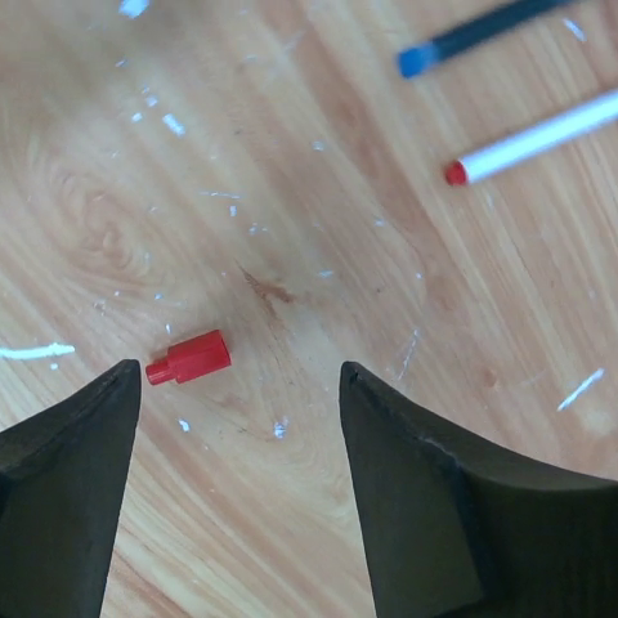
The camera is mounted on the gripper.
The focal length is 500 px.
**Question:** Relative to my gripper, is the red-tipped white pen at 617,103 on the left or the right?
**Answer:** Right.

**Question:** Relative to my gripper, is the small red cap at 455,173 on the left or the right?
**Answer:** Right.

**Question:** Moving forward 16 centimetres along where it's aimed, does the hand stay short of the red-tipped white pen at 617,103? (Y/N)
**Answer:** N.

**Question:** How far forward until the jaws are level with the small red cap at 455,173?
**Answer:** 3.2 inches.

